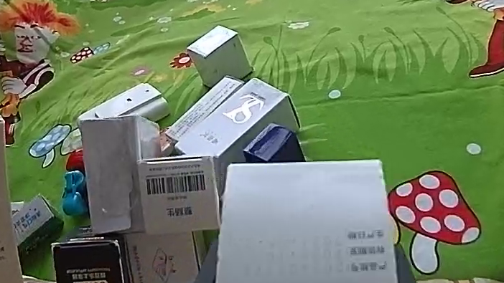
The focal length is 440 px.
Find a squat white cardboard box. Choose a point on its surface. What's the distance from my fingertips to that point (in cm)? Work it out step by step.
Where the fingertips would meet: pixel (312, 259), depth ≈ 12.9 cm
Squat white cardboard box: pixel (306, 248), depth ≈ 9.4 cm
Ahead = object depth - fingertip depth = 9.4 - 12.9 = -3.5 cm
Right of the fingertips ≈ -0.2 cm
Down from the fingertips ≈ -1.2 cm
Total distance = √(ahead² + right² + down²) = √((-3.5)² + (-0.2)² + (-1.2)²) = 3.7 cm
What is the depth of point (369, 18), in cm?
43.0
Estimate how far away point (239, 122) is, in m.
0.31
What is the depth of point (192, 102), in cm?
40.4
